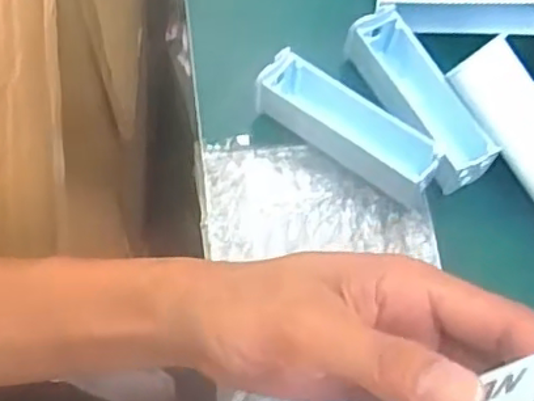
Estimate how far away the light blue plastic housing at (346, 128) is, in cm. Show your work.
Opposite edges: (260, 72), (429, 183)
Real size ≈ 10.6 cm
Size in pixels = √((429 - 260)² + (183 - 72)²) = 202 px
Focal length ≈ 730 px
Distance from the camera = focal length × real size / size in pixels = 730 × 10.6 / 202 = 38.3 cm
